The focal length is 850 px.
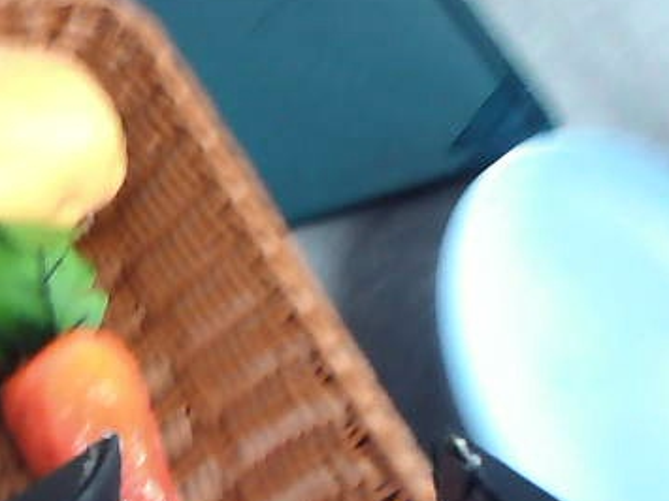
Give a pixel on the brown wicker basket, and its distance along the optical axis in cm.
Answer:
(287, 404), 26.7 cm

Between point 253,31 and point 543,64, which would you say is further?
point 543,64

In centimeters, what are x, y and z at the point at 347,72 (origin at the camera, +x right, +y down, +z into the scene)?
(0.7, -9.2, 44.7)

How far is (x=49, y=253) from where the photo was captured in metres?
0.255

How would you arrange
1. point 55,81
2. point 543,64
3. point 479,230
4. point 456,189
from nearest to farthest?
point 55,81
point 479,230
point 456,189
point 543,64

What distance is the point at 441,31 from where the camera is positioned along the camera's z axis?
50.7 cm

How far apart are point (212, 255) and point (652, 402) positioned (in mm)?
226

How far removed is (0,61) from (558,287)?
265 millimetres

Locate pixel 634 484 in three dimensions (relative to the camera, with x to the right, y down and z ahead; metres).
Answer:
(0.127, 0.100, 0.370)

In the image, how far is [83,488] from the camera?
0.094 m

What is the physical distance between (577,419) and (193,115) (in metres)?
0.213

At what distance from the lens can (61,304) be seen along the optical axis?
0.830 ft

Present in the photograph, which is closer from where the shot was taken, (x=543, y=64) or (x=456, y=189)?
(x=456, y=189)

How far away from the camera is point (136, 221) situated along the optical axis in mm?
304

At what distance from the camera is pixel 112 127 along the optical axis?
10.77 inches

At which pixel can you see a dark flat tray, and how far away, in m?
[306,63], 0.436 m

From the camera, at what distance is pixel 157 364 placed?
289 mm

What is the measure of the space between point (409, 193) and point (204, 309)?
16.2 centimetres

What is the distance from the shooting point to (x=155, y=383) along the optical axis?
28.6cm
